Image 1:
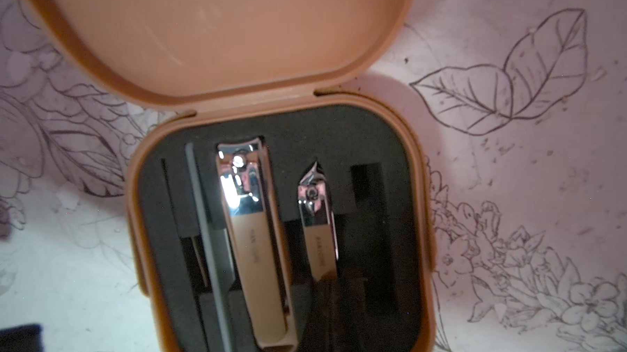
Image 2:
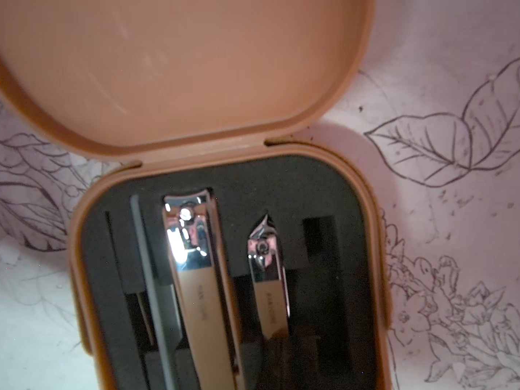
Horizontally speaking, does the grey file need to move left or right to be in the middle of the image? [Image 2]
Right.
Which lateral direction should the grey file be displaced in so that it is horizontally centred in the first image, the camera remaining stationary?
Right.
